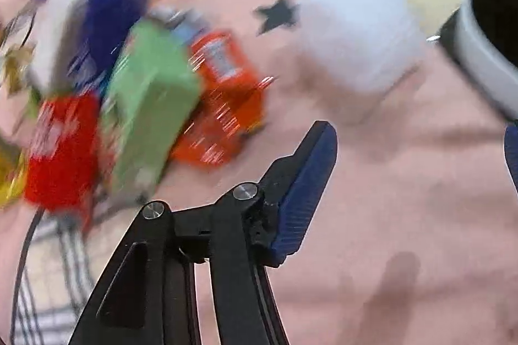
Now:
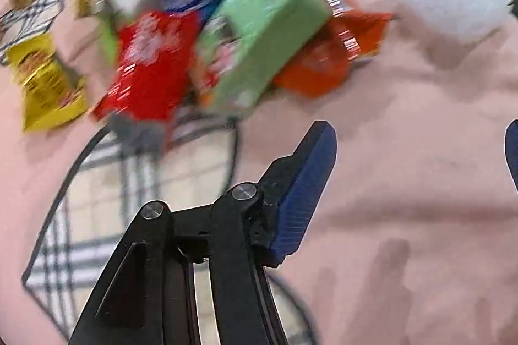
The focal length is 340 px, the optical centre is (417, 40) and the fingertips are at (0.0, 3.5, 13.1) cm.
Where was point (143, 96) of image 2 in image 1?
[52, 185]
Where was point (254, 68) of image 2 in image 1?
[141, 150]
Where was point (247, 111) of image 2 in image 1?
[151, 188]
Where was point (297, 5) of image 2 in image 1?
[161, 87]
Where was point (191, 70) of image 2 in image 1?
[97, 150]
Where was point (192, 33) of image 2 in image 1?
[92, 112]
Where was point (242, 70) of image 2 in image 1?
[129, 155]
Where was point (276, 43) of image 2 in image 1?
[156, 123]
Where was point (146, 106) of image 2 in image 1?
[56, 194]
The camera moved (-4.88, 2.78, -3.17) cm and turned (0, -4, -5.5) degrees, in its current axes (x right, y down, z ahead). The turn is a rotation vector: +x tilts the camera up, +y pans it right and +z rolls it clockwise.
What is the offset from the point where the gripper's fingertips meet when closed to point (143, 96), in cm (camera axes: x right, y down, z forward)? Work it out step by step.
In image 1: (52, 185)
Lens distortion: too large to triangulate
Estimated depth ≈ 11.8 cm
Right of the camera ≈ -12.7 cm
Down from the camera ≈ 2.6 cm
Offset = (right, down, depth) − fingertips = (-12.7, 2.6, 11.8) − (0.0, 3.5, 13.1) = (-12.7, -0.9, -1.3) cm
Between the fingers? no
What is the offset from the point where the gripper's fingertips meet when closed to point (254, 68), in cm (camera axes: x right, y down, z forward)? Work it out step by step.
In image 1: (141, 150)
Lens distortion: too large to triangulate
Estimated depth ≈ 16.3 cm
Right of the camera ≈ -8.6 cm
Down from the camera ≈ 1.5 cm
Offset = (right, down, depth) − fingertips = (-8.6, 1.5, 16.3) − (0.0, 3.5, 13.1) = (-8.6, -2.0, 3.2) cm
Between the fingers? no
